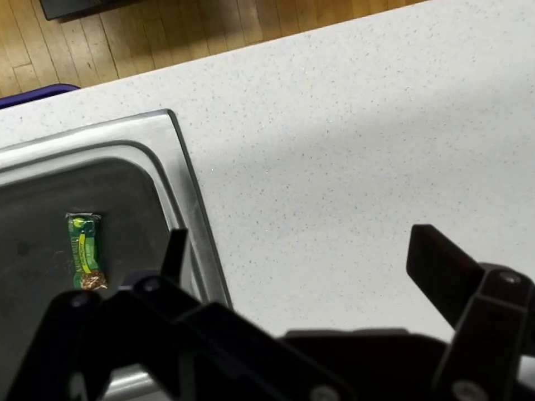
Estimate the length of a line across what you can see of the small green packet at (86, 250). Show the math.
Real size ≈ 4.0 cm
Opposite edges: (72, 252), (99, 249)
Apparent size = √((99 − 72)² + (252 − 249)²) = 27 px
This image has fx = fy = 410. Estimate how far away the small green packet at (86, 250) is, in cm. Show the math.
Distance = focal length × real size ÷ apparent size = 410 × 4.0 ÷ 27 = 60.7 cm
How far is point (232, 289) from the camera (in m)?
0.534
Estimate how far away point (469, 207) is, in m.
0.539
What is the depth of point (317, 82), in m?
0.468
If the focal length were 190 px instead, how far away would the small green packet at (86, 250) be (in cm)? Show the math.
Distance = focal length × real size ÷ apparent size = 190 × 4.0 ÷ 27 = 28.1 cm
